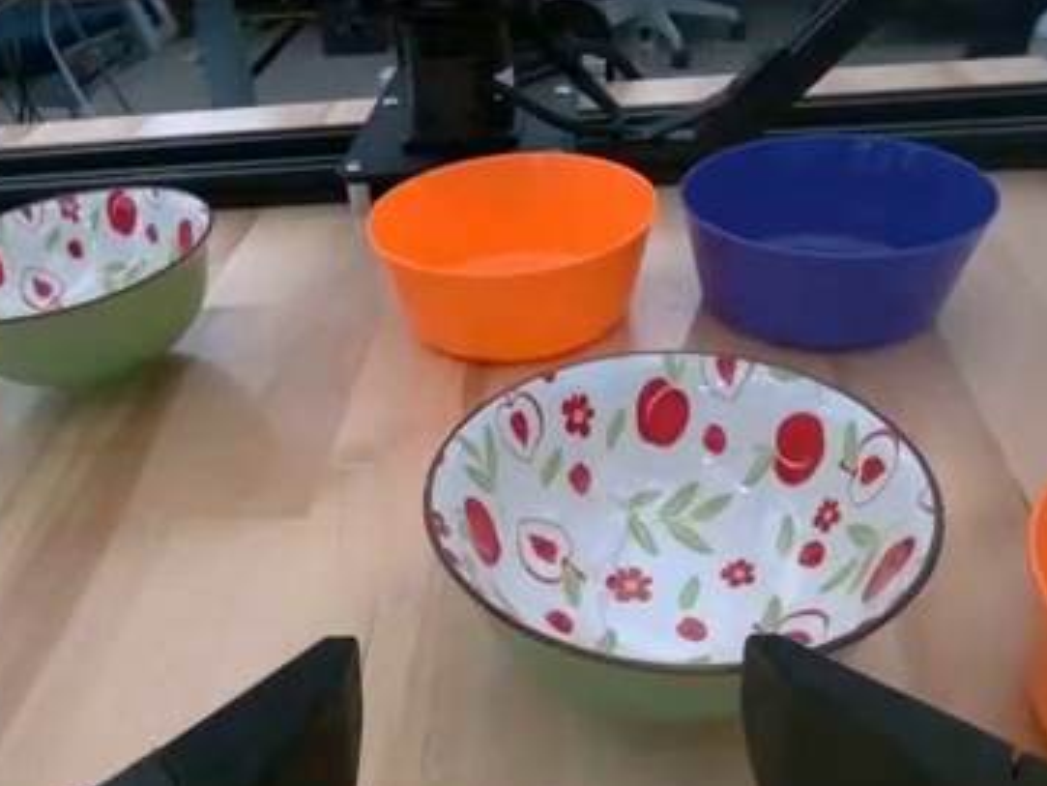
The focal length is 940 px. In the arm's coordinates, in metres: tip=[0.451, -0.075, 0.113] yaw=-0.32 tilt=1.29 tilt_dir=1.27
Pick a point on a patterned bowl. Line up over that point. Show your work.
Patterned bowl: at (683, 529)
Where the gripper would land: below the image
Error right in the image ≈ 0.045 m
Error up in the image ≈ 0.143 m
Image right, in the arm's axes = (cos(yaw), sin(yaw)) = (cos(-0.32), sin(-0.32)) = (0.949, -0.315)
Image up, in the arm's axes = (-sin(yaw), cos(yaw)) = (0.315, 0.949)
Move = error right × image right + error up × image up = 0.045 × (0.949, -0.315) + 0.143 × (0.315, 0.949) = (0.088, 0.122) m
New position = tip + move = (0.451, -0.075) + (0.088, 0.122) = (0.539, 0.047) m
Distance to move = √(0.088² + 0.122²) = 0.150 m
Lined up already (within 0.02 m)? 0.150 ≥ 0.02, so no
